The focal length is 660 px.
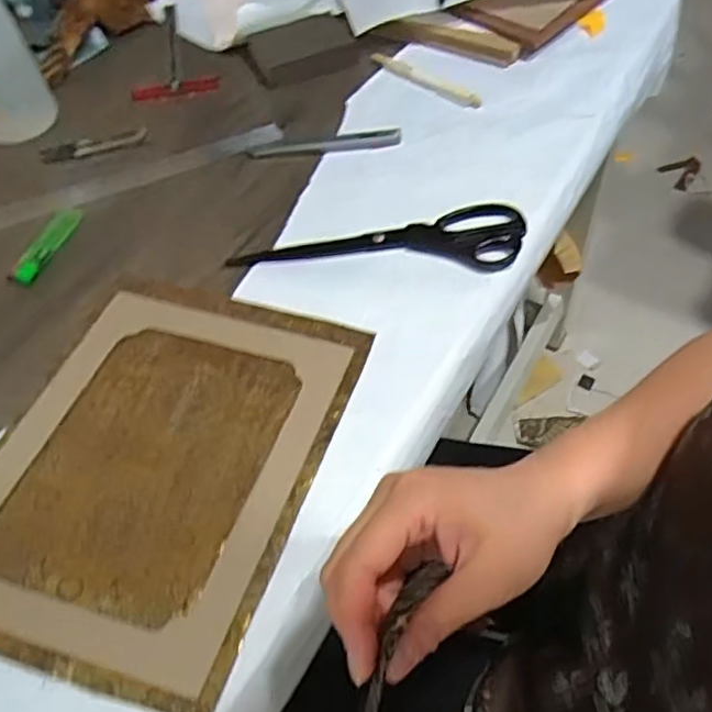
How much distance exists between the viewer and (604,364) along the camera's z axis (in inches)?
51.14

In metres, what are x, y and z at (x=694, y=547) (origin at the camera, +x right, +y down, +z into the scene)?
(0.158, 0.089, 0.288)

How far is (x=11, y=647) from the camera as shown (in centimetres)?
38.7

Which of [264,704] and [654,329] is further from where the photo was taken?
[654,329]

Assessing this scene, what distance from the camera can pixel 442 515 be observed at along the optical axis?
275 millimetres

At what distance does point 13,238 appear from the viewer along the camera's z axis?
593 mm

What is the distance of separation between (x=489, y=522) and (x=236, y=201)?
1.395 feet

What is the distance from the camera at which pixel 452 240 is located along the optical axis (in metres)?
0.550

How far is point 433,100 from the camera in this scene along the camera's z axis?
665mm

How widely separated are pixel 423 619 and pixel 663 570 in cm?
12.8

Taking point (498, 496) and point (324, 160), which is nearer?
point (498, 496)

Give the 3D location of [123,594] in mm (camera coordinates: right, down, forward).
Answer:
(-138, 144, 402)

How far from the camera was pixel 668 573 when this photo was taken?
30.2 cm

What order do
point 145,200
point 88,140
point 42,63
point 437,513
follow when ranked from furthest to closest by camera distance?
point 42,63
point 88,140
point 145,200
point 437,513

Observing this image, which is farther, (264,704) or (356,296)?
(356,296)

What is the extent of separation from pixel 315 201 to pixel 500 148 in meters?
0.177

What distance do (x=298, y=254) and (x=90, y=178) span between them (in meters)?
0.225

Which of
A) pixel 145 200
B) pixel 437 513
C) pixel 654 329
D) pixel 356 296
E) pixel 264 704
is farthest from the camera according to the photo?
pixel 654 329

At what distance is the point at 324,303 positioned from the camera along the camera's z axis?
52.7 cm

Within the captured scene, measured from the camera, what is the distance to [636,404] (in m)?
0.381

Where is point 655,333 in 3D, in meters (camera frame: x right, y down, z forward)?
(0.652, -0.049, 1.377)

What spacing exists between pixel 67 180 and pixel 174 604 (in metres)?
0.421

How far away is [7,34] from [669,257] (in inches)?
53.37
